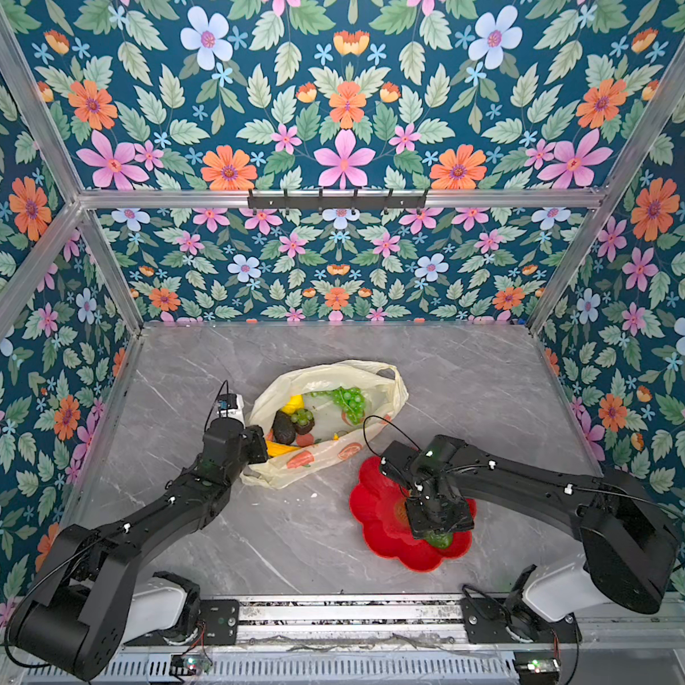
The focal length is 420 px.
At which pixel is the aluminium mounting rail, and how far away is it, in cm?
(269, 641), 73.7 cm
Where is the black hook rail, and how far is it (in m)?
(321, 202), 0.939 m
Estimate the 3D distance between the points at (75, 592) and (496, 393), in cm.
98.1
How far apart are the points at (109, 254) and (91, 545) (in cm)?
83.5
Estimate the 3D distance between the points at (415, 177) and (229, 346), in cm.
64.4
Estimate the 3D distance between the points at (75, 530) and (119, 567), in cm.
7.3
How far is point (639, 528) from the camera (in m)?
0.472
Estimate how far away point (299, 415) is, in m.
0.978
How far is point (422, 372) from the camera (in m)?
1.135
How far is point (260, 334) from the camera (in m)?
1.209
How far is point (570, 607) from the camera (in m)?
0.578
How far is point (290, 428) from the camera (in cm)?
96.4
